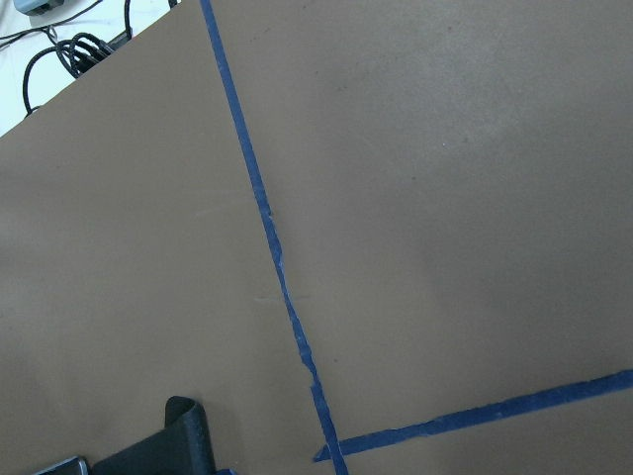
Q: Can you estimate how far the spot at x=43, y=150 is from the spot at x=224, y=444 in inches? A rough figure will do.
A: The segment joining the spot at x=224, y=444 and the spot at x=43, y=150 has a length of 14 inches.
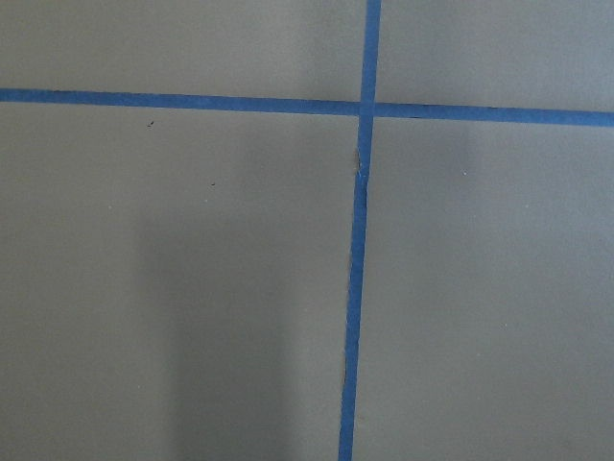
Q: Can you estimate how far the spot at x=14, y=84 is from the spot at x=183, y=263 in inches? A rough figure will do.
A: The segment joining the spot at x=183, y=263 and the spot at x=14, y=84 has a length of 7 inches.
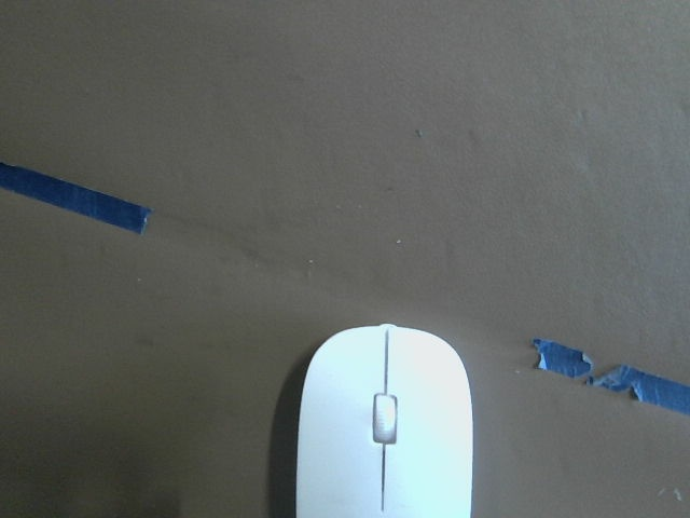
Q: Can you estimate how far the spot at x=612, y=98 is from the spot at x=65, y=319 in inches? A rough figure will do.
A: The segment joining the spot at x=65, y=319 and the spot at x=612, y=98 has a length of 8 inches.
